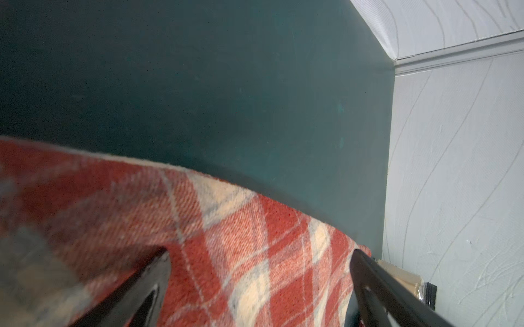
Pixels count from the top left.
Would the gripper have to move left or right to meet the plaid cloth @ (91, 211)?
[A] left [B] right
[A] left

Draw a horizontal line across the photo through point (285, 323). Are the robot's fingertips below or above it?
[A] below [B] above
[B] above

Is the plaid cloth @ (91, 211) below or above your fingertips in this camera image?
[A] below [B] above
[B] above

